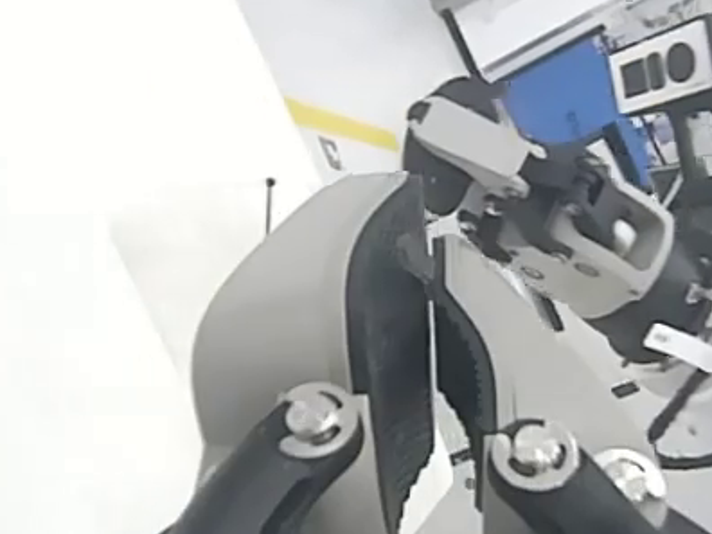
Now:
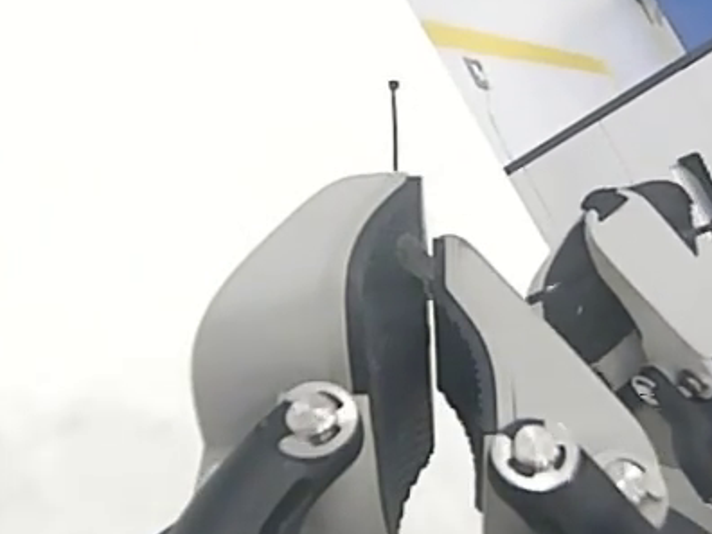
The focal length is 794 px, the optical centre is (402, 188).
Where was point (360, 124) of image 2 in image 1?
[237, 208]
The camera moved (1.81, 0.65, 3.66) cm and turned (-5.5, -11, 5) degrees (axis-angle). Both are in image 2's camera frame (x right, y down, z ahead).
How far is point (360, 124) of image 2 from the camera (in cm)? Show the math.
Match in image 1: (237, 208)
Lens distortion: small
Without the rotation = (237, 208) rotated by (5.5, 11, -5) degrees = (391, 139)
Shift in x = 391 - 360 = 31 px
Pixels from centre = 391 - 402 = -11 px
Depth = (focal length * move right - pixels from centre * move ahead) / shift = (794 * 1.81 - (-11) * 3.66) / 31 = (1437.14 - (-40.26)) / 31 = 1477.4 / 31 = 47.7 cm
